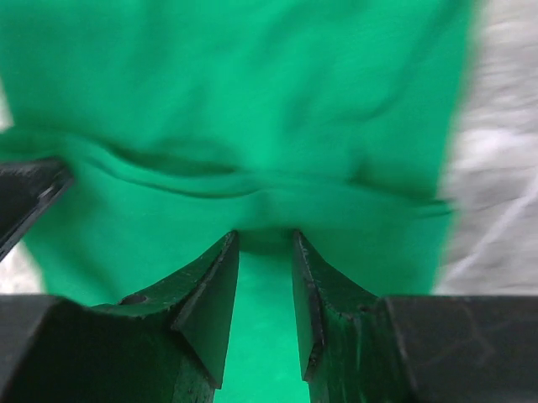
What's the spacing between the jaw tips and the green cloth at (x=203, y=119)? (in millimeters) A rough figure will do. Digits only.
60
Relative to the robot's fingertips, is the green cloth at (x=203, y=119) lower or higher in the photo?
higher
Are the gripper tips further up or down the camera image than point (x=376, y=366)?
up
